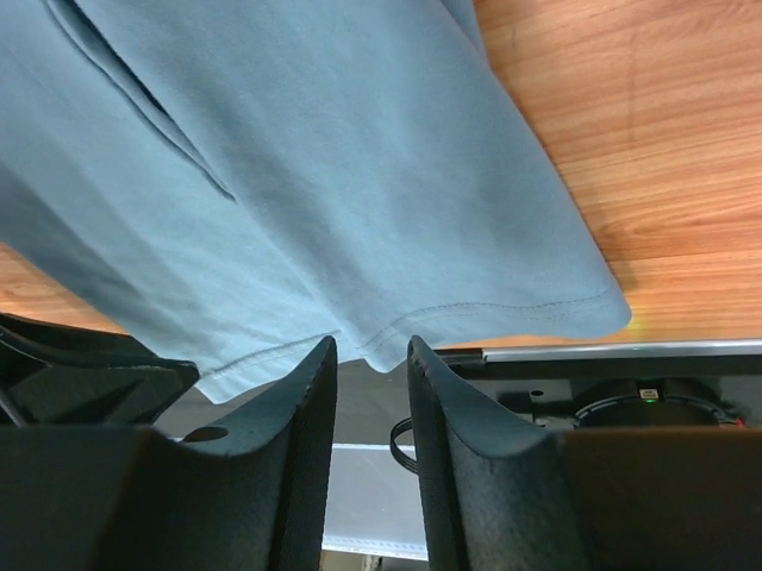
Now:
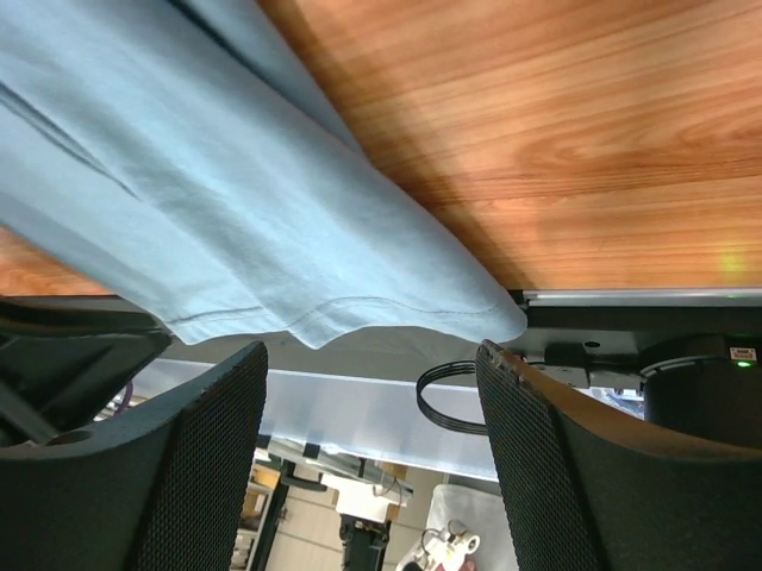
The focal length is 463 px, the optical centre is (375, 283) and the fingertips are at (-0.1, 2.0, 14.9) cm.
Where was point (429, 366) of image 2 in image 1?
[396, 422]
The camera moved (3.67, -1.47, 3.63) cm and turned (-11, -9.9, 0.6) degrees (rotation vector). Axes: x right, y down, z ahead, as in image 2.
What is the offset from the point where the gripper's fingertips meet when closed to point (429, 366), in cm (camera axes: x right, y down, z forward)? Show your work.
Same point in image 1: (396, 422)
Lens distortion: small
With the camera's turn undone = (396, 422) rotated by (11, 9.9, -0.6) degrees = (476, 331)
Parallax in x = 476 − 429 = 47 px
Pixels from centre = 476 − 375 = 101 px
Depth = (focal length × move right − pixels from centre × move ahead) ÷ parallax = (463 × 3.67 − 101 × 3.63) ÷ 47 = (1699.21 − 366.63) ÷ 47 = 1332.58 ÷ 47 = 28.4 cm
Right of the camera = (x − centre x) × depth ÷ focal length = (429 − 375) × 28.4 ÷ 463 = 3.3 cm
Down from the camera = (y − centre y) × depth ÷ focal length = (366 − 283) × 28.4 ÷ 463 = 5.1 cm
From the fingertips = (right, down, depth) − fingertips = (3.3, 5.1, 28.4) − (-0.1, 2.0, 14.9) = (3.4, 3.1, 13.5) cm
Between the fingers? no
